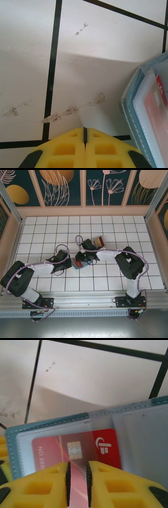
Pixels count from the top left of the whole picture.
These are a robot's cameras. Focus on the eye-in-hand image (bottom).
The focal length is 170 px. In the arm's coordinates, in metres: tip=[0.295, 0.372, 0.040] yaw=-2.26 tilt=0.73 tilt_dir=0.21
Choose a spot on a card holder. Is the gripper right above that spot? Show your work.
Card holder: pixel (158, 428)
Spot straight below the gripper: (85, 466)
Gap right in the image ≈ 0.038 m
Gap up in the image ≈ 0.023 m
Image right, in the arm's axes = (cos(yaw), sin(yaw)) = (cos(-2.26), sin(-2.26)) = (-0.636, -0.772)
Image up, in the arm's axes = (-sin(yaw), cos(yaw)) = (0.772, -0.636)
Move = gap right × image right + gap up × image up = 0.038 × (-0.636, -0.772) + 0.023 × (0.772, -0.636) = (-0.006, -0.044) m
Target = tip + move = (0.295, 0.372) + (-0.006, -0.044) = (0.289, 0.328) m
Length of the move = √((-0.006)² + (-0.044)²) = 0.044 m
Lined up (within 0.02 m)? 0.044 ≥ 0.02, so no
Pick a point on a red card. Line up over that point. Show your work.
Red card: pixel (75, 447)
Spot straight below the gripper: (85, 466)
Gap right in the image ≈ -0.007 m
Gap up in the image ≈ 0.011 m
Image right, in the arm's axes = (cos(yaw), sin(yaw)) = (cos(-2.26), sin(-2.26)) = (-0.636, -0.772)
Image up, in the arm's axes = (-sin(yaw), cos(yaw)) = (0.772, -0.636)
Move = gap right × image right + gap up × image up = -0.007 × (-0.636, -0.772) + 0.011 × (0.772, -0.636) = (0.013, -0.002) m
Target = tip + move = (0.295, 0.372) + (0.013, -0.002) = (0.308, 0.370) m
Length of the move = √(0.013² + (-0.002)²) = 0.013 m
Already lined up (within 0.02 m)? 0.013 < 0.02, so yes
